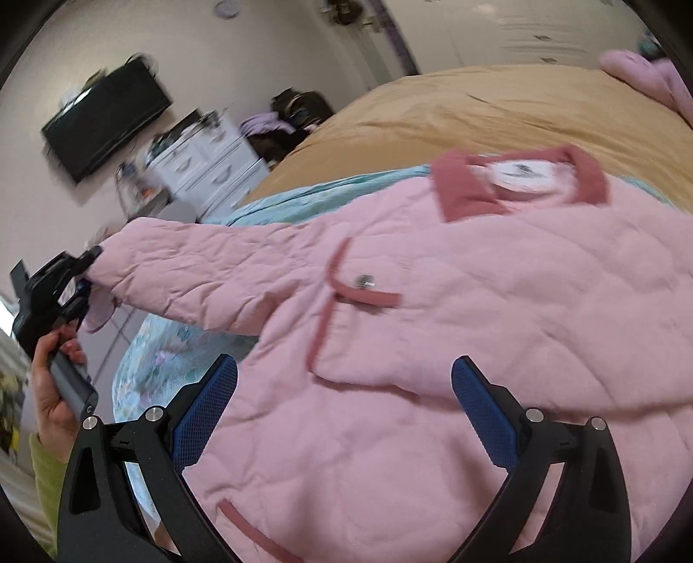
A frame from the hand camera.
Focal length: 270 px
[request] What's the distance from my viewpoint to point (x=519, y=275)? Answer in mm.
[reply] 148 mm or so.
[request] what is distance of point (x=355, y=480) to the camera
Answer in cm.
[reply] Estimated at 15.0 cm.
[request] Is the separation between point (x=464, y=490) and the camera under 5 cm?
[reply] no
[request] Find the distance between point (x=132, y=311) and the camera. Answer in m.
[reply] I'd estimate 0.967 m.
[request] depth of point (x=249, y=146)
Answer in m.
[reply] Maybe 1.362 m.
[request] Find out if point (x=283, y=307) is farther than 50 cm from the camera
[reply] no
